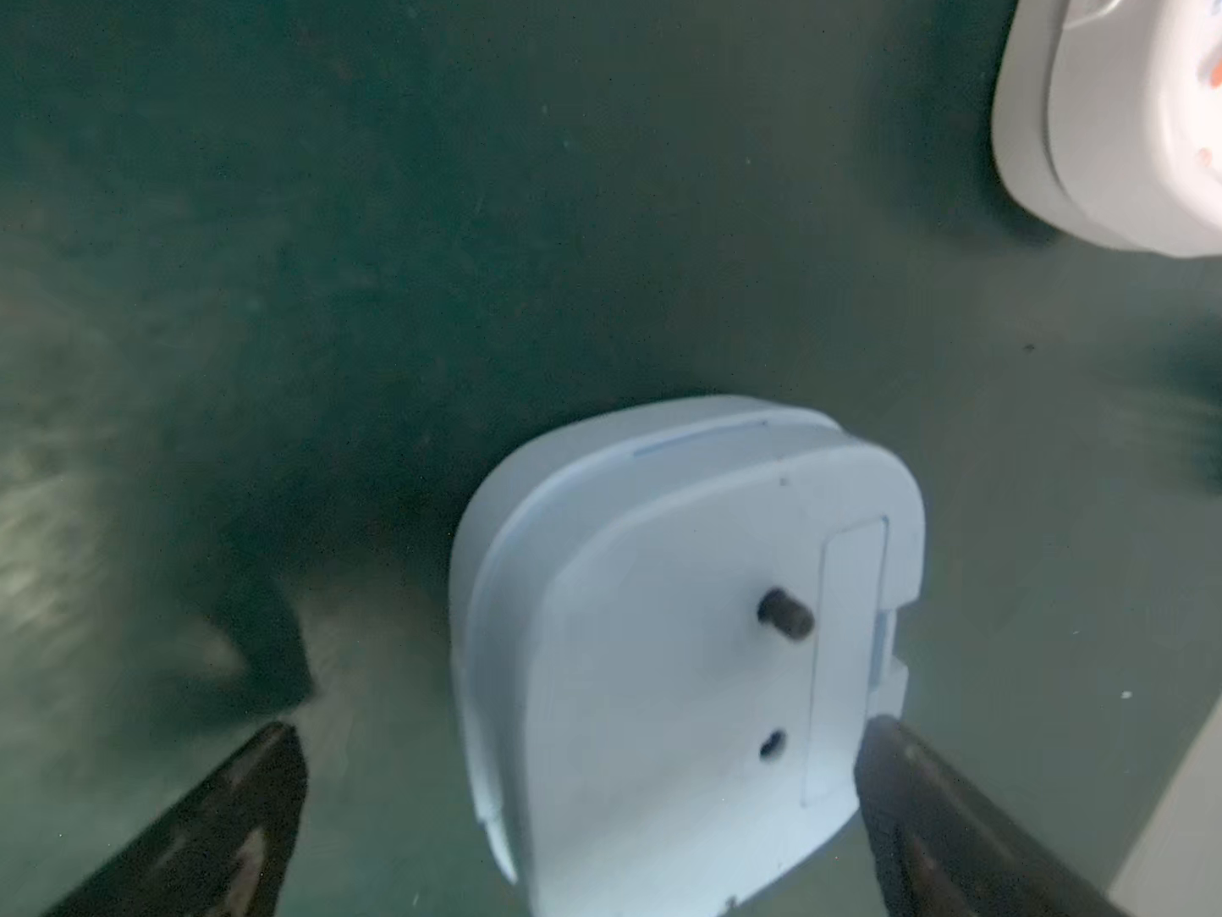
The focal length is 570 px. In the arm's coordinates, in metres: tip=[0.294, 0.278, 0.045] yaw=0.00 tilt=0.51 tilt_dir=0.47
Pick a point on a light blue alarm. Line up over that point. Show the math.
Light blue alarm: at (665, 642)
Where the gripper would land: (570, 759)
Error right in the picture ≈ 0.013 m
Error up in the picture ≈ 0.020 m
Picture right, in the arm's axes = (cos(yaw), sin(yaw)) = (cos(0.00), sin(0.00)) = (1.000, 0.000)
Picture up, in the arm's axes = (-sin(yaw), cos(yaw)) = (0.000, 1.000)
Move = error right * picture right + error up * picture up = 0.013 * (1.000, 0.000) + 0.020 * (0.000, 1.000) = (0.013, 0.020) m
New position = tip + move = (0.294, 0.278) + (0.013, 0.020) = (0.307, 0.298) m
Distance to move = sqrt(0.013^2 + 0.020^2) = 0.024 m
Lined up already (within 0.02 m)? 0.024 >= 0.02, so no
